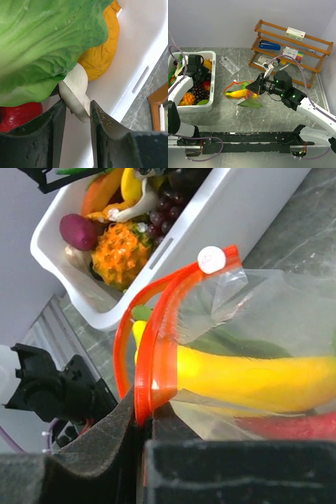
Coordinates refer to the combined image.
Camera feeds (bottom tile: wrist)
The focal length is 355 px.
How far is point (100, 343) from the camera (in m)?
0.614
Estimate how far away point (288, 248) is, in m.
0.440
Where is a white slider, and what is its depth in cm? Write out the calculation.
Pixel: (210, 258)
Endpoints: (198, 264), (225, 254)
Apparent size = √((225 - 198)² + (264 - 254)²) = 29 px
Real size ≈ 1.7 cm
Depth = focal length · real size / apparent size = 355 · 1.7 / 29 = 20.8 cm
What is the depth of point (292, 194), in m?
0.450
